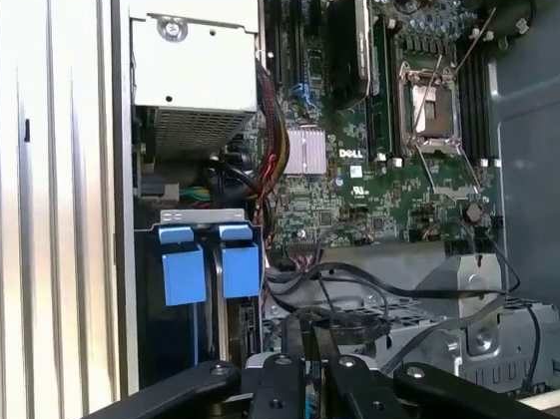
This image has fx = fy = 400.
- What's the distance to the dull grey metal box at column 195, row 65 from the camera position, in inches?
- About 7.9 inches.
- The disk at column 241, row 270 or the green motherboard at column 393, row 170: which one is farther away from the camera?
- The green motherboard.
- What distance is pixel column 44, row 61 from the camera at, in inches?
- About 13.1 inches.
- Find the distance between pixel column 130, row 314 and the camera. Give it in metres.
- About 0.179 metres.
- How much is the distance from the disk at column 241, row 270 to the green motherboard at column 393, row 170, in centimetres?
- About 25.8 centimetres.
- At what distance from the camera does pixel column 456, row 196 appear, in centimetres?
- About 40.2 centimetres.
